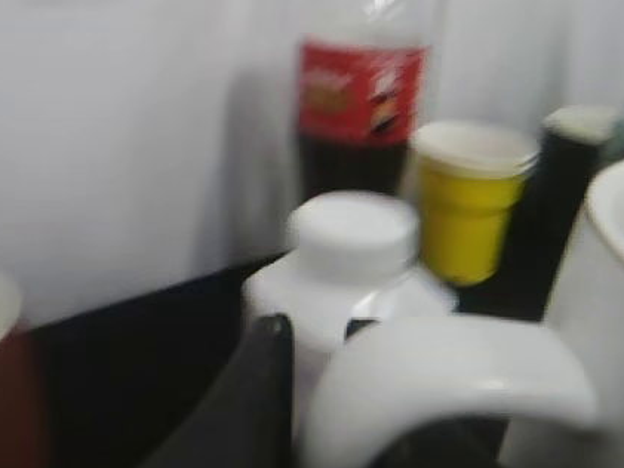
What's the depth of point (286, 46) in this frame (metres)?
0.406 metres
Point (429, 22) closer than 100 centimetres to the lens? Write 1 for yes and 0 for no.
1
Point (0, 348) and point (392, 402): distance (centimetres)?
18.6 centimetres
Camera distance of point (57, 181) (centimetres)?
34.6 centimetres
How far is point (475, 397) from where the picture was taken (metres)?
0.076 metres
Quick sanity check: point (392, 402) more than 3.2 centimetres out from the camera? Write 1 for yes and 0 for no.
1
